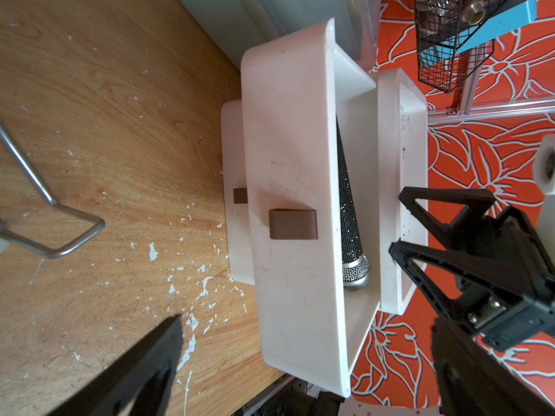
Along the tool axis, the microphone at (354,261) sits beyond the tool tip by 16 cm.
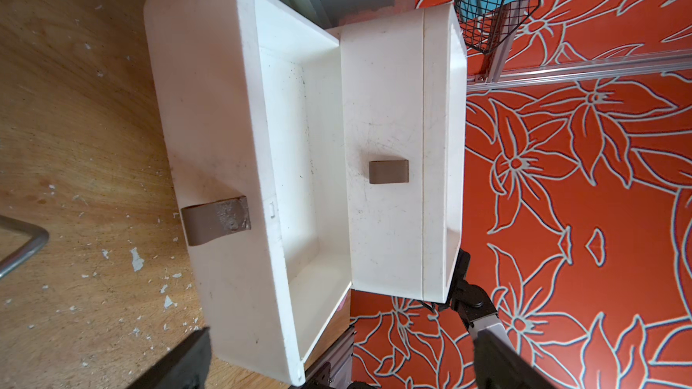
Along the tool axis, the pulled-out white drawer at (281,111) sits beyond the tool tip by 21 cm.
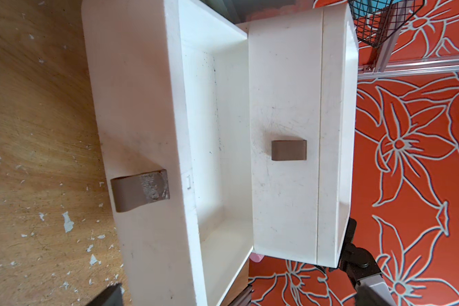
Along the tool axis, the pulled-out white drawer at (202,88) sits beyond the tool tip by 22 cm.
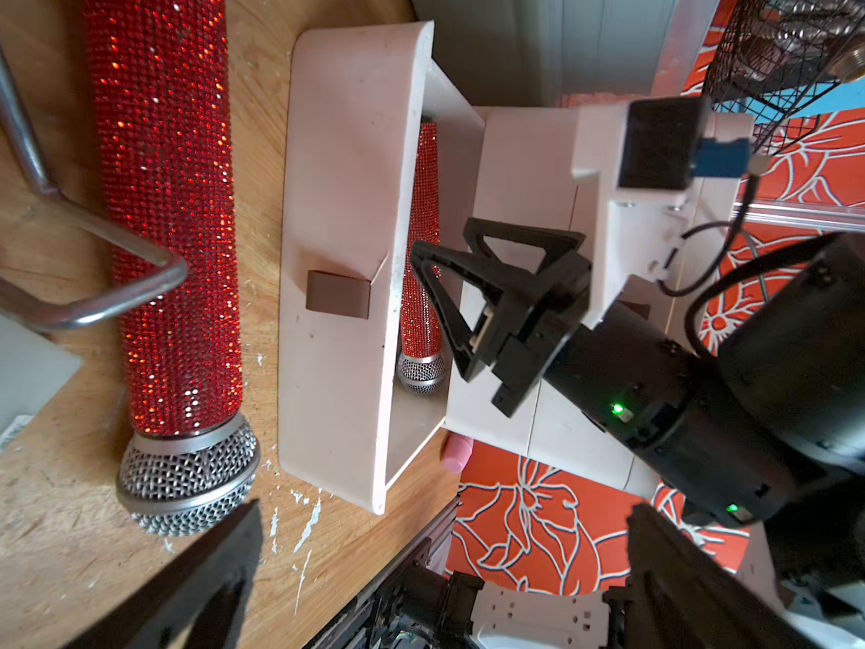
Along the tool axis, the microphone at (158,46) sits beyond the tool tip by 8 cm.
